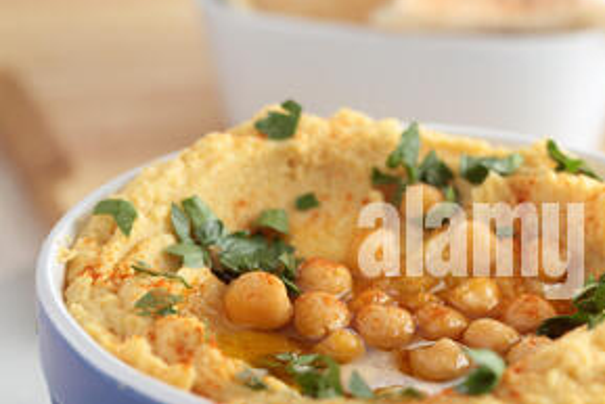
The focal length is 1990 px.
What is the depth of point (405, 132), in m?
0.391
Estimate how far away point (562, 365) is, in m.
0.331
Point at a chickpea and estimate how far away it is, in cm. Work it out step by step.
Location: (258, 302)
Edge pixels: (225, 294), (292, 310)
Apparent span = sqrt((292 - 225)**2 + (310 - 294)**2) = 69 px
Physical span ~ 1.2 cm
Depth = focal length * physical span / apparent span = 1990 * 1.2 / 69 = 34.6 cm
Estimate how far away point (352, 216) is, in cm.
39.2
